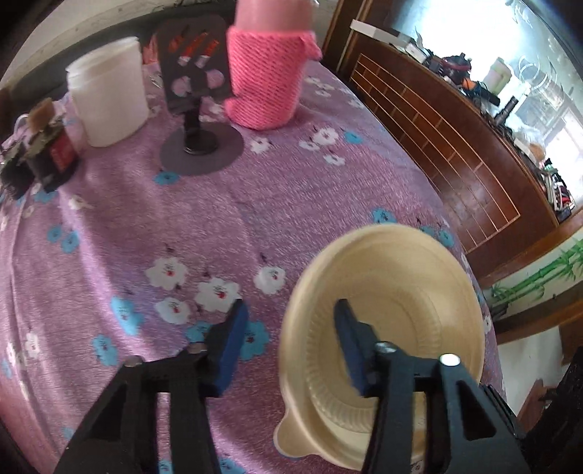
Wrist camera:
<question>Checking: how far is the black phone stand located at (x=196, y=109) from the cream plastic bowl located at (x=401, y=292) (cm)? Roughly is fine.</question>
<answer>Somewhere around 23 centimeters.</answer>
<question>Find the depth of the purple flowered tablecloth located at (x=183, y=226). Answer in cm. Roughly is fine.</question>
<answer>Somewhere near 15 centimeters.</answer>
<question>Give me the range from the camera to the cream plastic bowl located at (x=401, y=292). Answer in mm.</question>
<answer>Depth: 153 millimeters.</answer>
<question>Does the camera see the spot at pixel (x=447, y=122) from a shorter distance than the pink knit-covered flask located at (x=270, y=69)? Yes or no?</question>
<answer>No</answer>
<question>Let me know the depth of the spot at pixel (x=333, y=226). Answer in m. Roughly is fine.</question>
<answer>About 0.17 meters.</answer>
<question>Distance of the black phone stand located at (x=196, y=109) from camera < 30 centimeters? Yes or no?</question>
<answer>Yes</answer>
